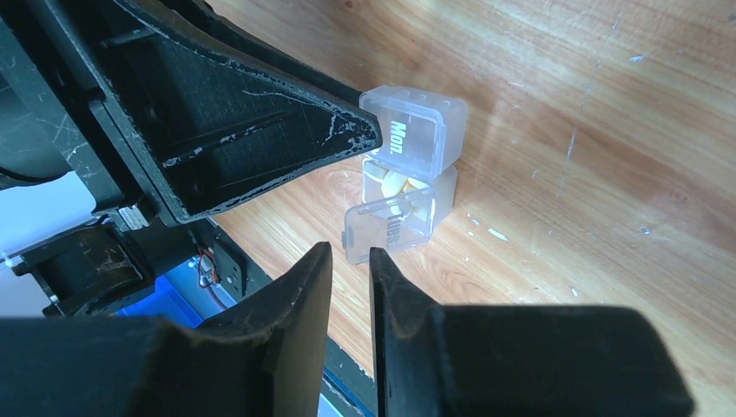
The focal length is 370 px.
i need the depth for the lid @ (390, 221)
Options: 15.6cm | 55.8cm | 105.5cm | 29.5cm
15.6cm
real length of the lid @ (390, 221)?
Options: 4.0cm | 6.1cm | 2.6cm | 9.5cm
4.0cm
